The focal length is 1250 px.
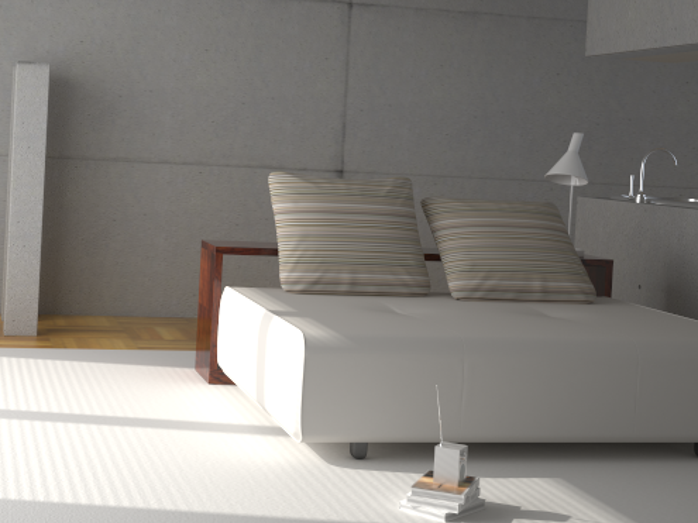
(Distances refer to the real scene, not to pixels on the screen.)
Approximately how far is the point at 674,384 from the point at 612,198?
3.17 meters

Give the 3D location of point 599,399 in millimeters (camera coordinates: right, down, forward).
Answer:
(1030, 565, 5333)

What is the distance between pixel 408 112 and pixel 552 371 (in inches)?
166

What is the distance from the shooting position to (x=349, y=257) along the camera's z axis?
630 centimetres

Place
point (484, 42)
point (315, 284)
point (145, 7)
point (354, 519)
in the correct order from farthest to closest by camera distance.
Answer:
point (484, 42)
point (145, 7)
point (315, 284)
point (354, 519)

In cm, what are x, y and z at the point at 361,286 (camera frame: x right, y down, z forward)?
(6, 12, 631)

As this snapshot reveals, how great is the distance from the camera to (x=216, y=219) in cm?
883

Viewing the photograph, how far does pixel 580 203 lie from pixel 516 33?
154 cm

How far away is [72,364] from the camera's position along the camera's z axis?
6.76 metres

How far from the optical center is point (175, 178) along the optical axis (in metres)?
8.71

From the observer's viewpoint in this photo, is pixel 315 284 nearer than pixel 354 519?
No

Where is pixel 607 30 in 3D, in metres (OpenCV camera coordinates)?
(1.69, -1.52, 8.29)

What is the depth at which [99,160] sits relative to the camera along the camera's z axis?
854 centimetres

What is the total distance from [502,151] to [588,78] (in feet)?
2.91

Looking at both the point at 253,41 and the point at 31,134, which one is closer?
the point at 31,134

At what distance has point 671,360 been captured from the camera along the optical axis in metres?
5.42

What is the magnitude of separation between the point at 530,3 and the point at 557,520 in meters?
5.67

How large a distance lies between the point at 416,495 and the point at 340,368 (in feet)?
2.39

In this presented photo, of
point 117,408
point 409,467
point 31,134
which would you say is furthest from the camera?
point 31,134

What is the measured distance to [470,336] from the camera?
5202 millimetres

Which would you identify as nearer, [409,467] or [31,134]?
[409,467]

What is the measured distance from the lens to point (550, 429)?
208 inches

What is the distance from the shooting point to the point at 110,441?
5.12 metres
